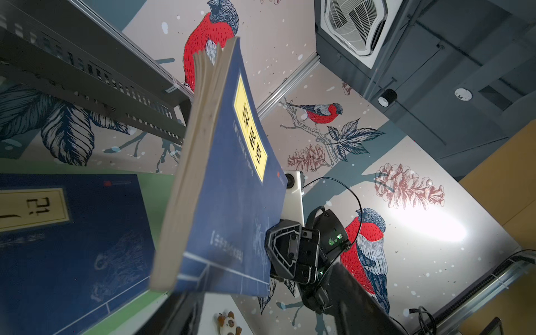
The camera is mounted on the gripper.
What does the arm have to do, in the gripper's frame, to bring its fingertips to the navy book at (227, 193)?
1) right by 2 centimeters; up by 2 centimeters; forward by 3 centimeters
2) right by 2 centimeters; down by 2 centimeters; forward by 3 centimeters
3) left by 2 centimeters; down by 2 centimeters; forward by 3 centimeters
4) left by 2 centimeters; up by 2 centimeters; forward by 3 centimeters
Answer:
4
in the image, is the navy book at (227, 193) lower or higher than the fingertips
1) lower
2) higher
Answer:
2
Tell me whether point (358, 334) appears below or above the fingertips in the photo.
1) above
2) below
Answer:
2
